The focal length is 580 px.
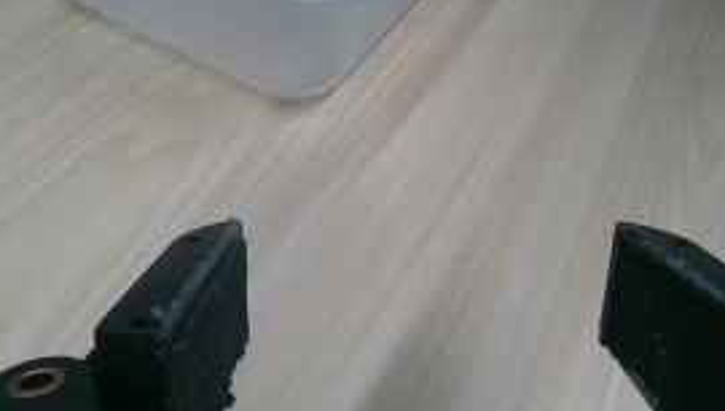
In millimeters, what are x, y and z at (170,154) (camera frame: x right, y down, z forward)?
(-65, -17, 199)

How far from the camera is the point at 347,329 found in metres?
0.167

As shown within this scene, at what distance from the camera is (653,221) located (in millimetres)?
200

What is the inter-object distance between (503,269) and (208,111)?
117 mm

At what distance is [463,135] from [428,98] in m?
0.022

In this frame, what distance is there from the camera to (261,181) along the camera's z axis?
7.70 inches

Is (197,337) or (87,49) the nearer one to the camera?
(197,337)

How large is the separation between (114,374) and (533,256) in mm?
146

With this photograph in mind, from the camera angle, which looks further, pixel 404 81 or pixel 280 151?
pixel 404 81

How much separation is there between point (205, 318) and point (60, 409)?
0.072 ft

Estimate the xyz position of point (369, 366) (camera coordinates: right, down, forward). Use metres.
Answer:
(0.002, 0.045, 0.161)

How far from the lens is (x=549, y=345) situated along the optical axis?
169 mm

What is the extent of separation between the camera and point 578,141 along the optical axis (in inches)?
8.66

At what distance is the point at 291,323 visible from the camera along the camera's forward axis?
16.7cm

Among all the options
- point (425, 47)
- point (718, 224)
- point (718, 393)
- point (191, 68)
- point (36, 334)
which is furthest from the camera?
point (425, 47)

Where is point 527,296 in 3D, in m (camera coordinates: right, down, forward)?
(0.051, 0.028, 0.178)

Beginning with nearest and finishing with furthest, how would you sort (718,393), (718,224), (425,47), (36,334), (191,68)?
(718,393) < (36,334) < (718,224) < (191,68) < (425,47)

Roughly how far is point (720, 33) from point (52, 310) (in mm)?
298

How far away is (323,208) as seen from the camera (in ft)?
0.628

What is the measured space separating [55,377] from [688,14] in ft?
1.006

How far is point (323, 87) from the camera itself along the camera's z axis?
0.698 ft

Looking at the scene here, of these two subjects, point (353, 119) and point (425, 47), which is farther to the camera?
point (425, 47)

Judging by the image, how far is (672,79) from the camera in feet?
0.813
